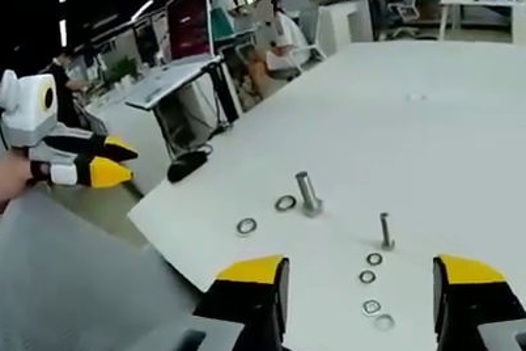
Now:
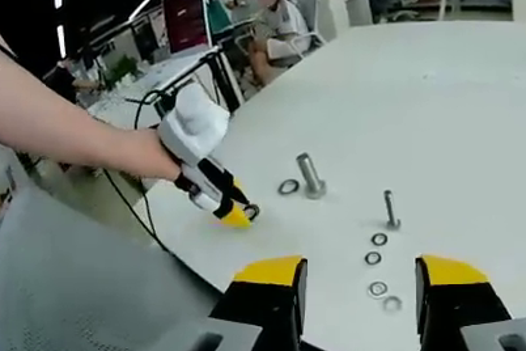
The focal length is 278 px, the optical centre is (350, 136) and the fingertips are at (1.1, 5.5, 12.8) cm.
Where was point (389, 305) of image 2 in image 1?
[381, 323]
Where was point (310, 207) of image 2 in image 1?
[307, 224]
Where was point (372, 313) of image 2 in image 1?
[364, 330]
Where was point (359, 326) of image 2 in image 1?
[351, 341]
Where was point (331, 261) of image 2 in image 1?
[326, 277]
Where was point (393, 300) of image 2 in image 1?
[386, 318]
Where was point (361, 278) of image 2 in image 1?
[355, 295]
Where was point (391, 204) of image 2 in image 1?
[387, 226]
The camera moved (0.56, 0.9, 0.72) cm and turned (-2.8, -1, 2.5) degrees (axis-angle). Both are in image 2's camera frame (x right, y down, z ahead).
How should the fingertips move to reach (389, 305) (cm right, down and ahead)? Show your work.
Match in image 1: (381, 323)
Lens distortion: too large to triangulate
Depth by eye: about 23.9 cm
Right of the camera: about 3.9 cm
Down from the camera: about 16.9 cm
From the fingertips = (right, down, depth) - fingertips = (3.9, 16.9, 23.9) - (1.1, 5.5, 12.8) = (2.8, 11.4, 11.1) cm
Between the fingers? no
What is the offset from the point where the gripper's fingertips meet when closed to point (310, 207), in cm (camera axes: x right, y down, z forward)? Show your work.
Match in image 1: (307, 224)
Lens distortion: small
With the camera's turn undone = (307, 224) rotated by (2.8, 1, -2.5) degrees = (316, 211)
Shift in x = 316 - 310 = 6 px, too small to triangulate
Depth by eye: about 37.9 cm
Right of the camera: about -5.6 cm
Down from the camera: about 9.9 cm
From the fingertips = (right, down, depth) - fingertips = (-5.6, 9.9, 37.9) - (1.1, 5.5, 12.8) = (-6.7, 4.4, 25.1) cm
Between the fingers? no
